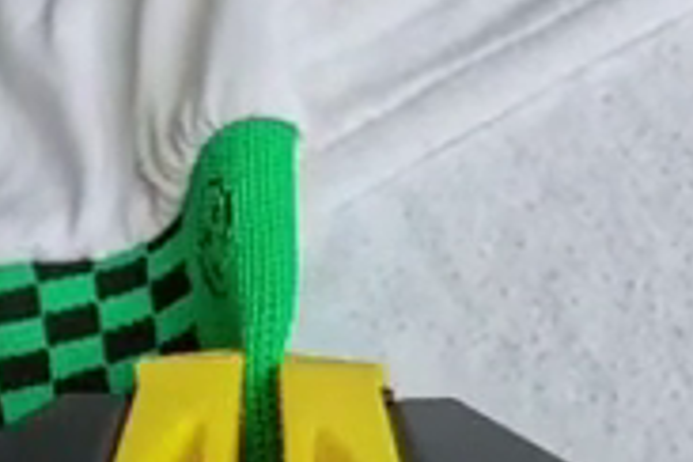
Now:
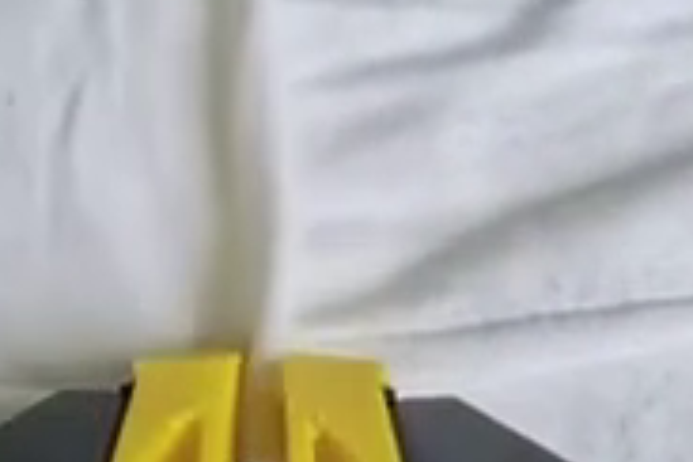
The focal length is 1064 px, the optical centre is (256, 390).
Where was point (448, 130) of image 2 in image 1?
out of view
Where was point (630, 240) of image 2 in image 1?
out of view
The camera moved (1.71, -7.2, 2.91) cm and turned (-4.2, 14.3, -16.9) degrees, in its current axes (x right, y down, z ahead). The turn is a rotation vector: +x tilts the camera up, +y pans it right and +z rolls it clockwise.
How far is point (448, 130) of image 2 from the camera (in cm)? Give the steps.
In image 1: out of view, so can't triangulate
Estimated depth: about 21.2 cm
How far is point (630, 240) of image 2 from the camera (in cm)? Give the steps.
In image 1: out of view, so can't triangulate
Estimated depth: about 19.6 cm
